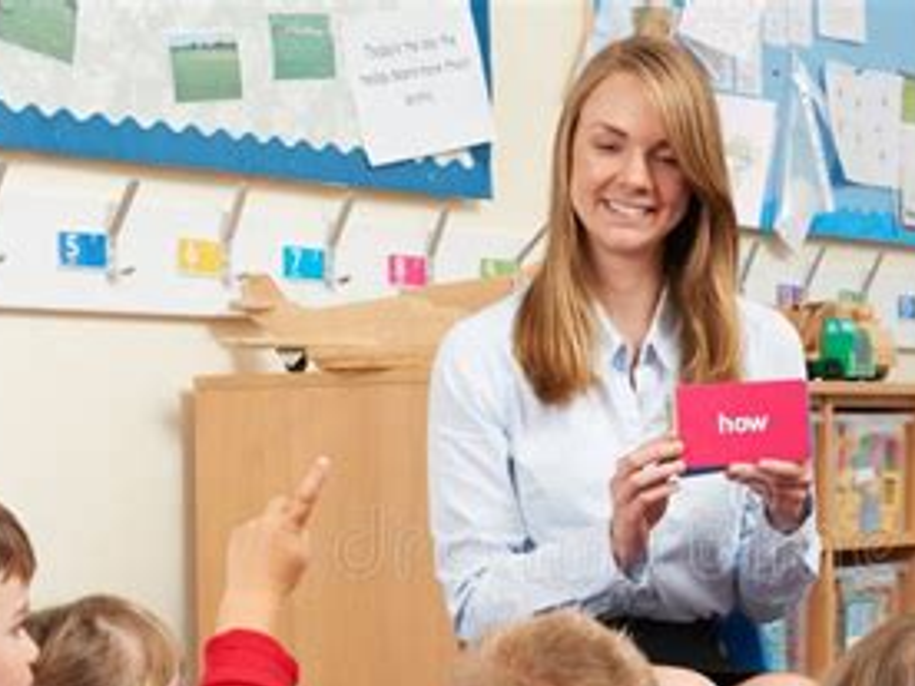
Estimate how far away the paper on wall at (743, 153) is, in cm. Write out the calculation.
Endpoints: (746, 96), (754, 229)
True size ≈ 23.8 cm
Size in the image = √((754 - 746)² + (229 - 96)²) = 133 px
Focal length ≈ 2050 px
Distance from the camera = focal length · true size / size in the image = 2050 · 23.8 / 133 = 366.8 cm
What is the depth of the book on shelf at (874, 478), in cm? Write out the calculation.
Endpoints: (871, 412), (866, 543)
True size ≈ 20.9 cm
Size in the image = √((871 - 866)² + (543 - 412)²) = 131 px
Distance from the camera = focal length · true size / size in the image = 2050 · 20.9 / 131 = 327.1 cm
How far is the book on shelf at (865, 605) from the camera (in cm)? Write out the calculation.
Endpoints: (848, 566), (848, 648)
True size ≈ 13.2 cm
Size in the image = 648 - 566 = 82 px
Distance from the camera = focal length · true size / size in the image = 2050 · 13.2 / 82 = 330.0 cm
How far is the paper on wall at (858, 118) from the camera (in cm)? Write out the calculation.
Endpoints: (863, 68), (860, 185)
True size ≈ 22.6 cm
Size in the image = √((863 - 860)² + (185 - 68)²) = 117 px
Distance from the camera = focal length · true size / size in the image = 2050 · 22.6 / 117 = 396.0 cm
